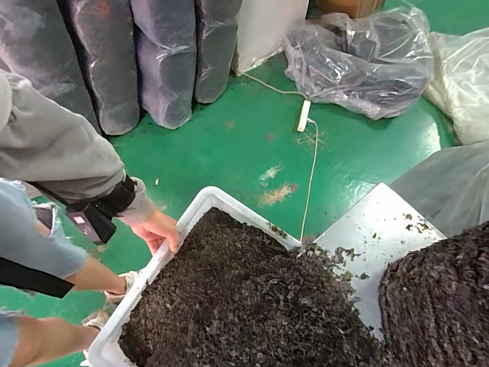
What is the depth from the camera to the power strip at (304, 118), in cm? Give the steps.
Opposite edges: (307, 100), (300, 132)
Real size across the view ~ 16.3 cm
Size in the image = sqrt((307 - 300)**2 + (132 - 100)**2) = 33 px
Focal length ~ 250 px
Depth = focal length * real size / size in the image = 250 * 16.3 / 33 = 123.5 cm
